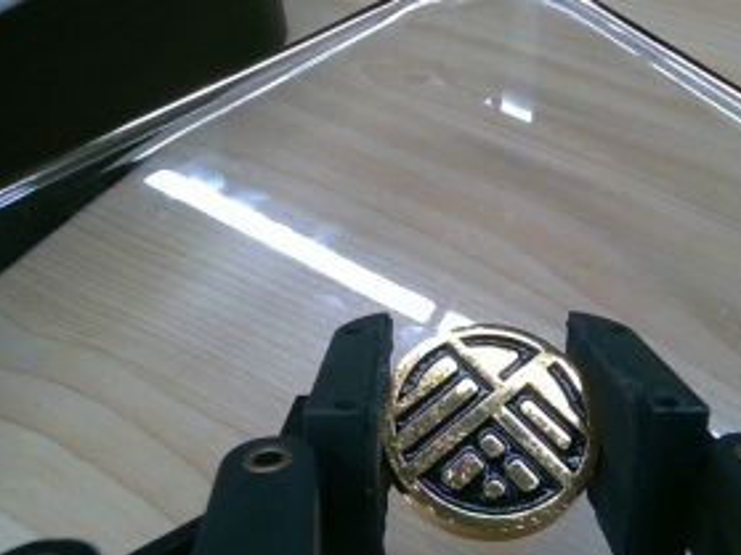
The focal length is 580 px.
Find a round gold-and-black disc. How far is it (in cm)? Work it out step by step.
Pixel: (490, 444)
Endpoints: (490, 327), (490, 537)
Apparent size = 537 - 327 = 210 px
True size ≈ 2.9 cm
Depth = focal length · true size / apparent size = 580 · 2.9 / 210 = 8.0 cm
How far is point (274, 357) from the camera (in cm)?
16.6
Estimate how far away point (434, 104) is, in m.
0.230
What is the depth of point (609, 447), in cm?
8.0
